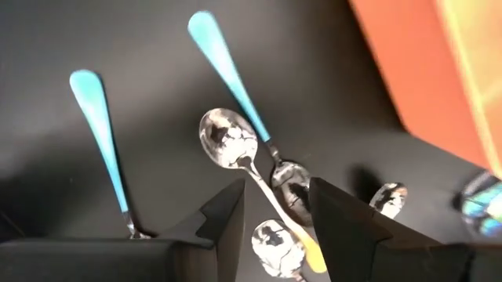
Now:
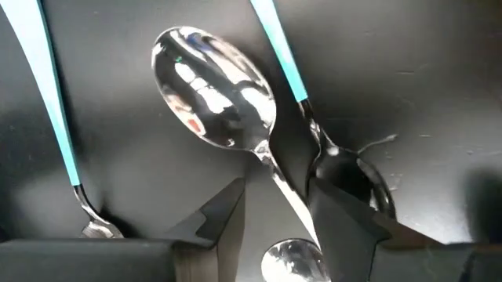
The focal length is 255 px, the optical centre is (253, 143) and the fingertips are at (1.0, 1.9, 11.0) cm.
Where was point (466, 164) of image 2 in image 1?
[348, 163]
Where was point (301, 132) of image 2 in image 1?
[266, 155]
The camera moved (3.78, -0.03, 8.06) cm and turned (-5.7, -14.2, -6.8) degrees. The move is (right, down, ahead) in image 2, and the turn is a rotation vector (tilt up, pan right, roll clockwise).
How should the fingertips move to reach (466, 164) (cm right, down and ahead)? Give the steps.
In image 1: (348, 163)
Lens distortion: small
With the camera's turn undone = (348, 163) rotated by (5.7, 14.2, 6.8) degrees = (426, 155)
Disparity in x = 426 - 466 = -40 px
Pixels from centre = 426 - 253 = 173 px
Depth = (focal length · move right - pixels from centre · move ahead) / disparity = (255 · 3.78 - 173 · 8.06) / (-40) = (963.9 - 1394.38) / (-40) = -430.48 / (-40) = 10.8 cm
Right of the camera ≈ 9.2 cm
Down from the camera ≈ 0.9 cm
From the fingertips = (right, down, depth) - fingertips = (9.2, 0.9, 10.8) - (1.0, 1.9, 11.0) = (8.2, -1.0, -0.2) cm
Between the fingers? no
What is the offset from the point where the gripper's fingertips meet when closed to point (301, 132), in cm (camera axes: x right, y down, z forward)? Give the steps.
In image 1: (266, 155)
Lens distortion: small
With the camera's turn undone = (266, 155) rotated by (5.7, 14.2, 6.8) degrees = (331, 135)
Disparity in x = 331 - 301 = 30 px
Pixels from centre = 331 - 253 = 78 px
Depth = (focal length · move right - pixels from centre · move ahead) / disparity = (255 · 3.78 - 78 · 8.06) / 30 = (963.9 - 628.68) / 30 = 335.22 / 30 = 11.2 cm
Right of the camera = (x - centre x) · depth / focal length = (301 - 253) · 11.2 / 255 = 2.1 cm
Down from the camera = (y - centre y) · depth / focal length = (132 - 143) · 11.2 / 255 = -0.5 cm
From the fingertips = (right, down, depth) - fingertips = (2.1, -0.5, 11.2) - (1.0, 1.9, 11.0) = (1.1, -2.4, 0.2) cm
Between the fingers? no
